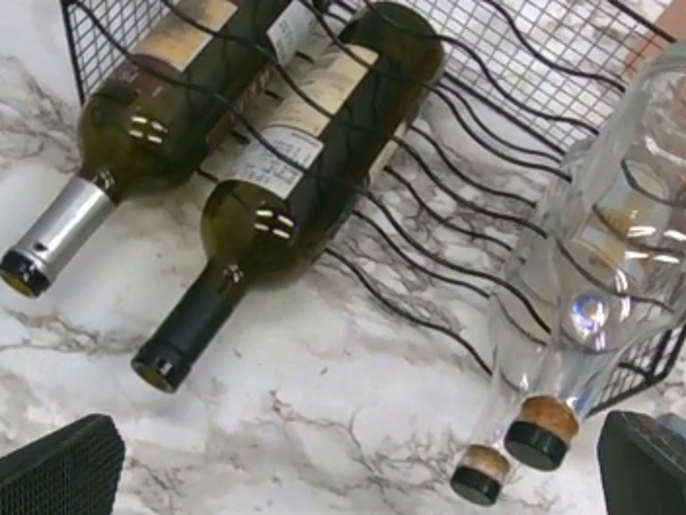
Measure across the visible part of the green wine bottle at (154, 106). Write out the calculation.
Physical size ≈ 6.9 cm
Opposite edges: (115, 71), (208, 154)
Apparent size = √((208 - 115)² + (154 - 71)²) = 125 px
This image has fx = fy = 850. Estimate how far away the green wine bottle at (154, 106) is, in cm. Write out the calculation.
Distance = focal length · physical size / apparent size = 850 · 6.9 / 125 = 46.9 cm
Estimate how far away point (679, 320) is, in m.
0.42
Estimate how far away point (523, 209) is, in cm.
61.4
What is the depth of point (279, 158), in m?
0.46
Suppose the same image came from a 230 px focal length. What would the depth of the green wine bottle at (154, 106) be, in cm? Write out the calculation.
Distance = focal length · physical size / apparent size = 230 · 6.9 / 125 = 12.7 cm
